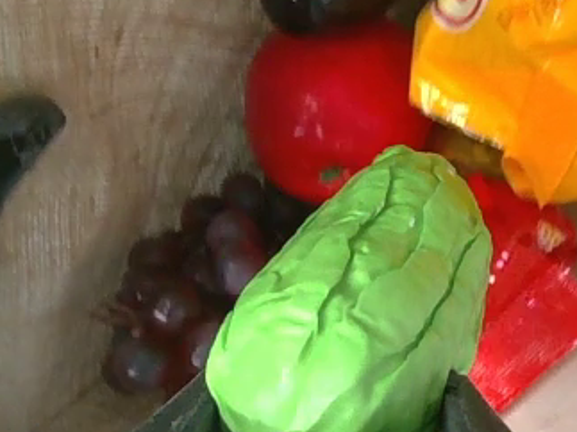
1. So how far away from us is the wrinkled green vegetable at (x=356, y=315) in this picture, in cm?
12.0
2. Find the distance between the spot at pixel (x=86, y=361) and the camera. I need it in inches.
11.2
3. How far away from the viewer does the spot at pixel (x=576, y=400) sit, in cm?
24.1
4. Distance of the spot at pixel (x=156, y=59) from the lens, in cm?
28.2
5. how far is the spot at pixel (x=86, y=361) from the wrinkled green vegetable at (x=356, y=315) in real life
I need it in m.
0.187
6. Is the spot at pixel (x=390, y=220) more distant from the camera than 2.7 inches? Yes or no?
yes
